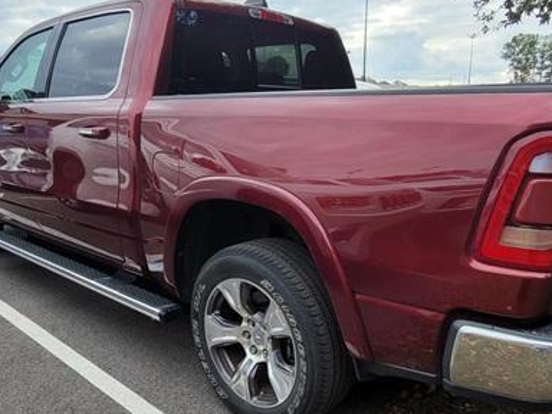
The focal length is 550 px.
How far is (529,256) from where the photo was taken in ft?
5.17

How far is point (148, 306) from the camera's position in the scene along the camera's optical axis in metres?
2.81

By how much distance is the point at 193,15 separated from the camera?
3.06 m

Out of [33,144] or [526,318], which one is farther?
[33,144]

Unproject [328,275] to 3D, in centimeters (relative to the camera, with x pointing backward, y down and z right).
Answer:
(-208, 26, 20)

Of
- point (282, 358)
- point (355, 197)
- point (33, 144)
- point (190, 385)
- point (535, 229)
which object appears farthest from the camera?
point (33, 144)

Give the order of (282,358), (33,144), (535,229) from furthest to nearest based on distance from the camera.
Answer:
(33,144) > (282,358) > (535,229)

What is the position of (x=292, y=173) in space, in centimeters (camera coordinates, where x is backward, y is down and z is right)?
(-212, -13, 7)

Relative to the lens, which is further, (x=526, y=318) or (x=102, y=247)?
(x=102, y=247)

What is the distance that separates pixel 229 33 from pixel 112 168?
1040mm

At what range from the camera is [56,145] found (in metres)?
3.40

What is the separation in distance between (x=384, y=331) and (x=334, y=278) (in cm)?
27

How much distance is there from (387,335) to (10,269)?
396cm

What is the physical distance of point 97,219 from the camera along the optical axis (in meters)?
3.22

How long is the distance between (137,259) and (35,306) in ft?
4.78

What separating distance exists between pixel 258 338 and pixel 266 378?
25cm

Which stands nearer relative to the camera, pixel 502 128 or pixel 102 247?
pixel 502 128

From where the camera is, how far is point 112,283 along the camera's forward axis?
10.5 ft

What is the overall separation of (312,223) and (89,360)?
1900 mm

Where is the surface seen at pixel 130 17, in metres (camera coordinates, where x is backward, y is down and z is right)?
(-3.09, -1.04, -0.80)

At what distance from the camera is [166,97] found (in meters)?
2.79

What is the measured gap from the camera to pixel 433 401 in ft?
8.80

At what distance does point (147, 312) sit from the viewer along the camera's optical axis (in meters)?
2.78
